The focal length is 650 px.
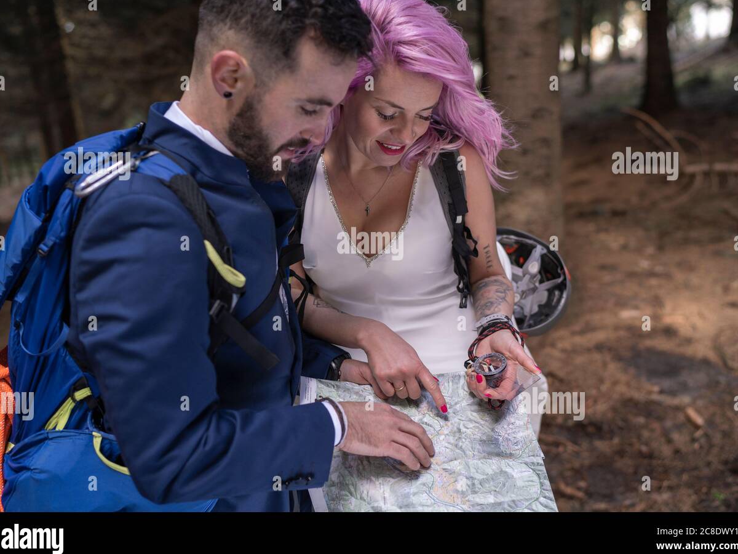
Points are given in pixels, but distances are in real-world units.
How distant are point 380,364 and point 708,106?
1222 cm

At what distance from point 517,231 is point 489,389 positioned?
1.15 meters

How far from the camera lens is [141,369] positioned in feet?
3.59

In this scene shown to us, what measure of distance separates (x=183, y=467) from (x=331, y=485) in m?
0.55

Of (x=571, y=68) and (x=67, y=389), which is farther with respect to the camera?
(x=571, y=68)

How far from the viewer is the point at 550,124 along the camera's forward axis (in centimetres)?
419

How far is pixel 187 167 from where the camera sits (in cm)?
128

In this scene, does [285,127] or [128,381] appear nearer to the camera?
[128,381]

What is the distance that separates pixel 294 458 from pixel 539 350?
3517 millimetres

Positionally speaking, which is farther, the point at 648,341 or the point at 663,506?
the point at 648,341

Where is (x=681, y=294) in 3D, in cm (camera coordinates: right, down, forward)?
(248, 14, 519)

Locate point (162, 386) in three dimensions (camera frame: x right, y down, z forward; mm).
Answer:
(-351, 186, 1115)

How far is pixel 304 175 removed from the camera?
7.39ft

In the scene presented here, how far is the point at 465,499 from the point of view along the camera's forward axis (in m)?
1.50

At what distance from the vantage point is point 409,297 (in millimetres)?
2287

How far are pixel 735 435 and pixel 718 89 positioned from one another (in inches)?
486

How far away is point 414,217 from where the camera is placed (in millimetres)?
2229

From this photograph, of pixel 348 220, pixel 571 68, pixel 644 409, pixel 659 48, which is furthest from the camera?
pixel 571 68

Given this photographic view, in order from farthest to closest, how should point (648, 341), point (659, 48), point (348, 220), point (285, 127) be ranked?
point (659, 48) → point (648, 341) → point (348, 220) → point (285, 127)

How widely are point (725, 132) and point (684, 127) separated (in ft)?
3.11

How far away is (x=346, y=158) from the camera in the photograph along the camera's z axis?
232cm

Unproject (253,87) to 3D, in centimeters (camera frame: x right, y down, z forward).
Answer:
(-23, -37, 127)

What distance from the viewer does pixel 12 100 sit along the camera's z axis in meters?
11.2
